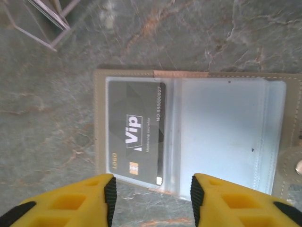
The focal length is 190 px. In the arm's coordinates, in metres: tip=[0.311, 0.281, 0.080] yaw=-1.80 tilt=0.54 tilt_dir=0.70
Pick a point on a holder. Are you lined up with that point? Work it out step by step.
Holder: at (228, 127)
Spot straight below the gripper: (183, 149)
Error right in the image: about 0.031 m
Error up in the image: about 0.021 m
Image right, in the arm's axes = (cos(yaw), sin(yaw)) = (cos(-1.80), sin(-1.80)) = (-0.227, -0.974)
Image up, in the arm's axes = (-sin(yaw), cos(yaw)) = (0.974, -0.227)
Move = error right * image right + error up * image up = 0.031 * (-0.227, -0.974) + 0.021 * (0.974, -0.227) = (0.013, -0.035) m
New position = tip + move = (0.311, 0.281) + (0.013, -0.035) = (0.324, 0.246) m
Distance to move = sqrt(0.013^2 + (-0.035)^2) = 0.037 m
Lined up (within 0.02 m)? 0.037 >= 0.02, so no
